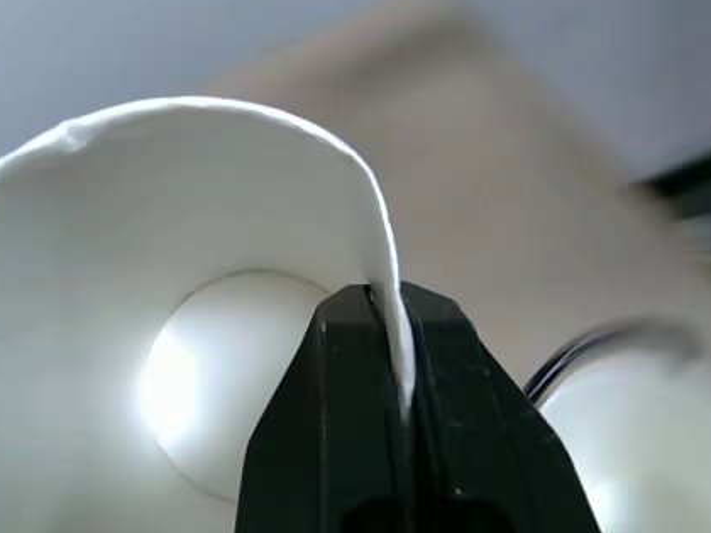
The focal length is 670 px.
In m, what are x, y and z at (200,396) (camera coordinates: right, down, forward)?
(-0.031, 0.026, 0.131)

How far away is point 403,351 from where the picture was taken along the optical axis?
0.232 ft

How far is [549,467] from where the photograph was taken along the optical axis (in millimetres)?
63

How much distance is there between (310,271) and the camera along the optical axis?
0.420 ft

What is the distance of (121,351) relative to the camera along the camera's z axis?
0.127 m

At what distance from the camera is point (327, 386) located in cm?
6.7

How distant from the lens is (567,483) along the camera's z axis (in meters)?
0.063

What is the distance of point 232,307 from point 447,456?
3.00 inches

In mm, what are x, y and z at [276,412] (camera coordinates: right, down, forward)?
(-8, 15, 67)

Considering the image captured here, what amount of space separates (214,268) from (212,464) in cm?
3.8

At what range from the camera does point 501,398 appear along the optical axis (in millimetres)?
67

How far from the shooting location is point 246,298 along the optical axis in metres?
0.130

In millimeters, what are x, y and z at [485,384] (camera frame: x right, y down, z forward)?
(13, 12, 68)

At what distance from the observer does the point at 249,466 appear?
0.204 ft
